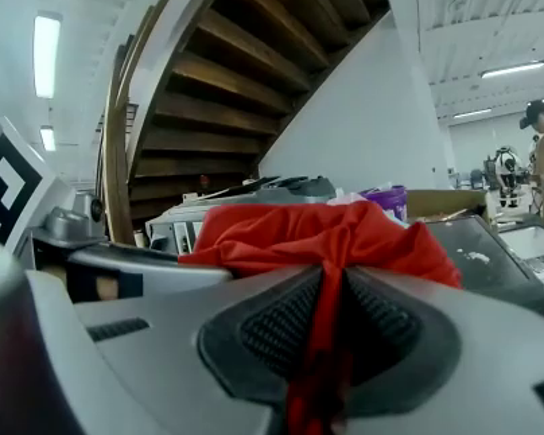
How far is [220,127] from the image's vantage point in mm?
1653

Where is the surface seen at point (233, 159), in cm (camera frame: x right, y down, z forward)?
(-41.7, -58.8, 211.9)

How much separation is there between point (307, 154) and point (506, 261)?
1744mm

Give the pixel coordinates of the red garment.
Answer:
(315, 230)

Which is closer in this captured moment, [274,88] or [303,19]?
[303,19]

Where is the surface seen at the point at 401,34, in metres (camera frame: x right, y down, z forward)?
(1.050, -1.583, 1.047)

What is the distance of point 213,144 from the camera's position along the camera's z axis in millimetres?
1665

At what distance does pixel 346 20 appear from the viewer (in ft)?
3.554

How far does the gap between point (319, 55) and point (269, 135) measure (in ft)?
2.938

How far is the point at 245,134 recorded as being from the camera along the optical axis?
1.909m

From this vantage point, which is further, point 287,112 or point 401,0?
point 287,112

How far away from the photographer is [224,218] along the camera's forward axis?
17.8cm

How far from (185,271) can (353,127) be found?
69.39 inches

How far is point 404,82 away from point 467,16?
1329 mm

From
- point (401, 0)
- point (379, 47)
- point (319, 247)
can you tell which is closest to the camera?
point (319, 247)

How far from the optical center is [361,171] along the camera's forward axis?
1.592 m

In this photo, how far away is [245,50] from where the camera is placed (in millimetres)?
976

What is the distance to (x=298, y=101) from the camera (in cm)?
170.2
